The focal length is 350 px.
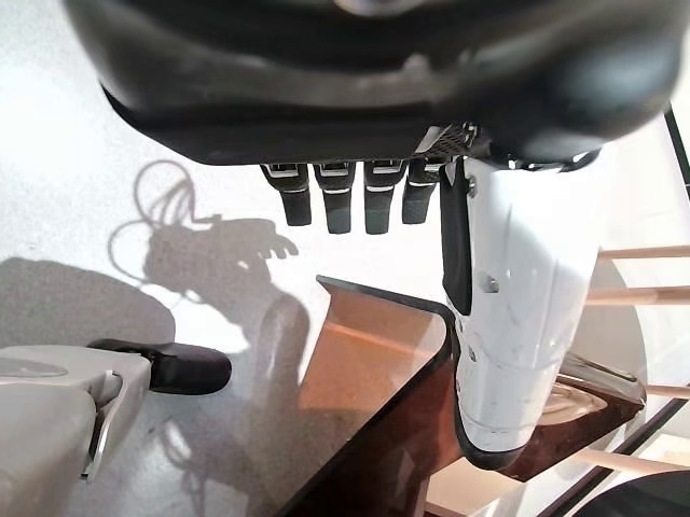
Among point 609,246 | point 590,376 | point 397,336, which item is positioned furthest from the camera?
point 609,246

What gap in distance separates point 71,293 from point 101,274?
0.04 meters

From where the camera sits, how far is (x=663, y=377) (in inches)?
39.76

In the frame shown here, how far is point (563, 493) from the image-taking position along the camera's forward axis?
0.74 meters

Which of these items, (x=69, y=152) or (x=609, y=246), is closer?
(x=69, y=152)

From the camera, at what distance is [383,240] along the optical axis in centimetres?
67.0

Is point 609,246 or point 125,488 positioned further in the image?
point 609,246

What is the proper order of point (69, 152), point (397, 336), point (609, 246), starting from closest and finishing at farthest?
point (69, 152)
point (397, 336)
point (609, 246)

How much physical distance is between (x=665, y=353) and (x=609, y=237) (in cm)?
40.2

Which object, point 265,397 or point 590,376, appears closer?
point 590,376

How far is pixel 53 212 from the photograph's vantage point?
44.0 cm

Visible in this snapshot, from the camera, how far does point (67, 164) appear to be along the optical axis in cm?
45.6

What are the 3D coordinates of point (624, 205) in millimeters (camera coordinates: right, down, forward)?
(852, -152, 1085)

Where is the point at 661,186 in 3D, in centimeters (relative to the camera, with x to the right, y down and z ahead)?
(111.0, -24.0, 124.1)

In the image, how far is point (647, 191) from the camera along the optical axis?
1181 millimetres

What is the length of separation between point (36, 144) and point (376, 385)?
2.001 ft

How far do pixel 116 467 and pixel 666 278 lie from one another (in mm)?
1462

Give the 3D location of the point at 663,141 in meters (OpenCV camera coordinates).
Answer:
(1.180, -0.427, 1.308)

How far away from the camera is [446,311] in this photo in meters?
0.27

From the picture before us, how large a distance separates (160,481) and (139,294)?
243 mm

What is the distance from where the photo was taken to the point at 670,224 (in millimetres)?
1227

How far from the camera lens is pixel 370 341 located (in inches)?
24.46

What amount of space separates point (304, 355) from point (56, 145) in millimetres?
451
